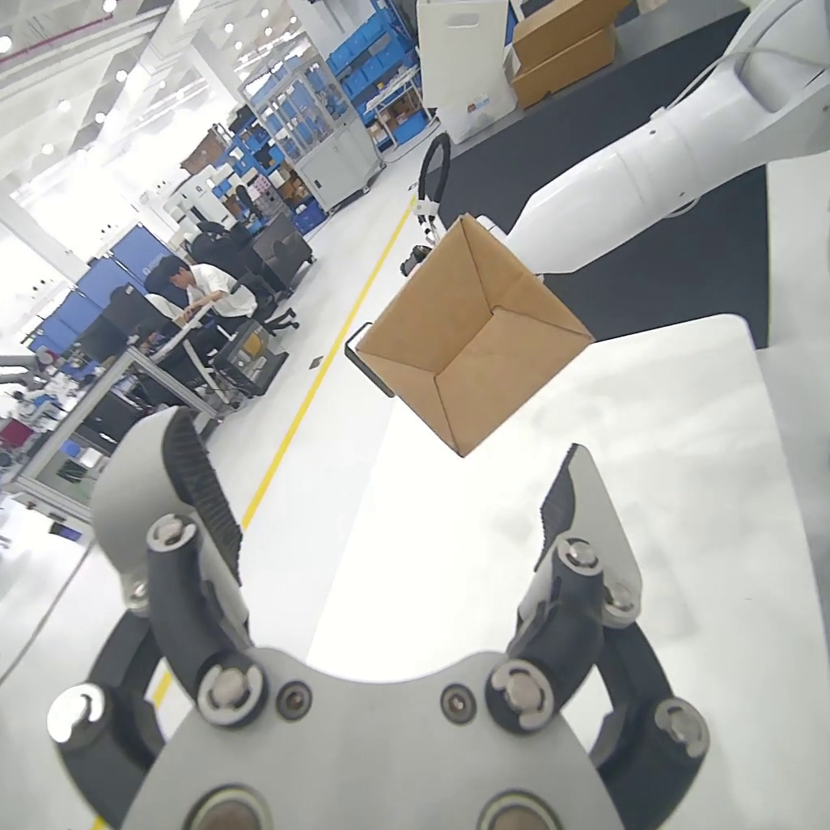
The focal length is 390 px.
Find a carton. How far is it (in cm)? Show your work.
Location: (472, 348)
Opposite edges: (407, 406), (531, 273)
Apparent span = √((531 − 407)² + (406 − 273)²) = 182 px
Real span ≈ 8.5 cm
Distance = focal length × real span ÷ apparent span = 390 × 8.5 ÷ 182 = 18.2 cm
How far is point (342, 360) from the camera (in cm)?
268.4
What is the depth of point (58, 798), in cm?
172.5
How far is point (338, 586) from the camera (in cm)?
65.3
